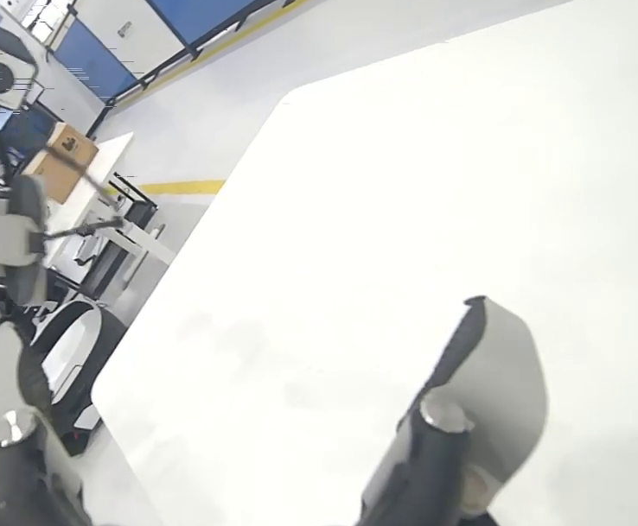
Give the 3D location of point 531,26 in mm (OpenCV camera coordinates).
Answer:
(185, -214, 440)

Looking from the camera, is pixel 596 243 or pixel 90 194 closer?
pixel 596 243

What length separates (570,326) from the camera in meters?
0.263

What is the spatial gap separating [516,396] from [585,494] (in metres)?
0.172

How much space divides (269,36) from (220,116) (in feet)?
2.103

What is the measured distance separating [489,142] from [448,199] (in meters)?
0.059

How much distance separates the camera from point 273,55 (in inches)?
100.48

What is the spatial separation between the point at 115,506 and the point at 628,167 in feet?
5.573

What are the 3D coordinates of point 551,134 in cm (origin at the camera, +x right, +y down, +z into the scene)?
(16.8, -9.3, 35.4)

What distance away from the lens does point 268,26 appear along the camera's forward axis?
2870 millimetres

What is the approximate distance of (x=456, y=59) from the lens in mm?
477

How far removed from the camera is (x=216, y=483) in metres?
0.310

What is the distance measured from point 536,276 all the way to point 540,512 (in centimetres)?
14.2

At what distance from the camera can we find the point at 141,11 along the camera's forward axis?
3.480 metres

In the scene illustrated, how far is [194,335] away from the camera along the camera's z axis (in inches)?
17.56

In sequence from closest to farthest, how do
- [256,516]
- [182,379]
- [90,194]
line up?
[256,516], [182,379], [90,194]

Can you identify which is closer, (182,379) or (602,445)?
(602,445)

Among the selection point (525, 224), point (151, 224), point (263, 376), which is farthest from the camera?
point (151, 224)

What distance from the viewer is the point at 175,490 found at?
327 millimetres

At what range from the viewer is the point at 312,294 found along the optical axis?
38.6 centimetres

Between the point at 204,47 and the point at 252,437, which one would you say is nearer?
the point at 252,437

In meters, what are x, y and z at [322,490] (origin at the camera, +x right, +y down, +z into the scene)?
(0.003, 0.162, 0.268)

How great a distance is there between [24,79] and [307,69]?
2187 mm
